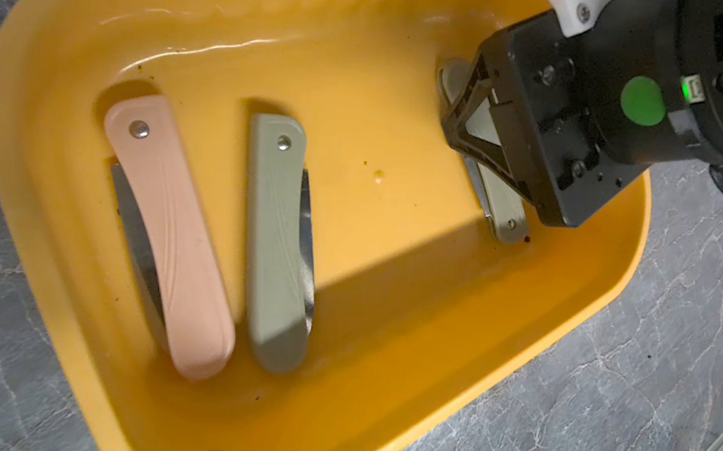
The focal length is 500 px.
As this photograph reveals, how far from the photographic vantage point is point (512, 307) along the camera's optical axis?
0.239 metres

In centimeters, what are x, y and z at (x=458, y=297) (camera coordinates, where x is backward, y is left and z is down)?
(-25.9, -5.2, 3.5)

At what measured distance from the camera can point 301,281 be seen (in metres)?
0.223

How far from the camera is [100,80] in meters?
0.196

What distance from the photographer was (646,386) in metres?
0.349

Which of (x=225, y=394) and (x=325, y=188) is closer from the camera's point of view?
(x=225, y=394)

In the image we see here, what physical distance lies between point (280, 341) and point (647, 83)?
0.544 ft

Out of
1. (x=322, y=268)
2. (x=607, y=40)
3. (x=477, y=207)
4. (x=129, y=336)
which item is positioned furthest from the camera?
(x=477, y=207)

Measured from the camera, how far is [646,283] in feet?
1.133

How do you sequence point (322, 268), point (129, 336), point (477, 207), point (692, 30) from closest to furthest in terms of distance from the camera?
point (692, 30)
point (129, 336)
point (322, 268)
point (477, 207)

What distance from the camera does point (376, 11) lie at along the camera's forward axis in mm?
236

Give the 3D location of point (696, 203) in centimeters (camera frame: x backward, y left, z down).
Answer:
(-37.1, -27.7, -1.6)

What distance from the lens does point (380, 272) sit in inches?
9.70

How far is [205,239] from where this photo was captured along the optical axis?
20.7 centimetres

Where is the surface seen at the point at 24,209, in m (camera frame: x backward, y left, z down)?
(-0.141, 0.079, -0.004)

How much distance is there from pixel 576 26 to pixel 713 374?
1.246 feet

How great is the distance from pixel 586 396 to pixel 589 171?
0.213m

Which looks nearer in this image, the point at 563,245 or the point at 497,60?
the point at 497,60

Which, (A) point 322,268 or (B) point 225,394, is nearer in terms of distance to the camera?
(B) point 225,394

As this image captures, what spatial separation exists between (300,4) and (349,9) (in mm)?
26

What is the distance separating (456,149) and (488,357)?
0.095 metres

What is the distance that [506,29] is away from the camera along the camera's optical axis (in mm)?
153

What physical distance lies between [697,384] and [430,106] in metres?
0.330
